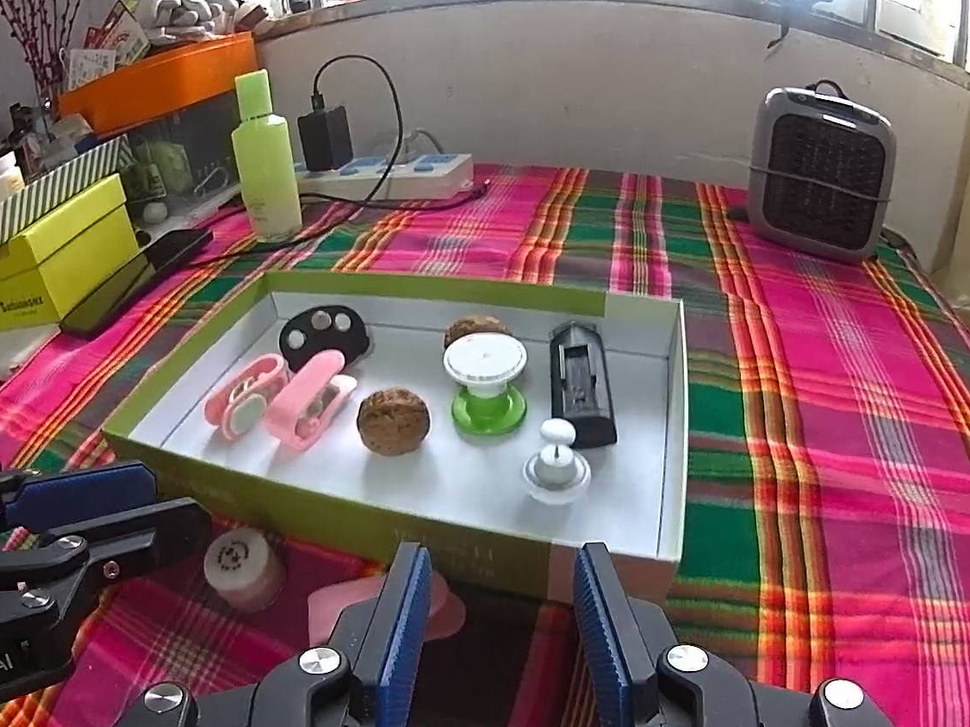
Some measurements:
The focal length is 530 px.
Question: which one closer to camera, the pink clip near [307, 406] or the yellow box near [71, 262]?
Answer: The pink clip is nearer.

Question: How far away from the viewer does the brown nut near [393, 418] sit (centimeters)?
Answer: The camera is 20.8 centimeters from the brown nut near [393, 418].

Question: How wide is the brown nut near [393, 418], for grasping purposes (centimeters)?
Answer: Maybe 2.9 centimeters.

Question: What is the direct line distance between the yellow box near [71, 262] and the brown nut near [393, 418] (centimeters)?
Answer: That's roughly 43.1 centimeters.

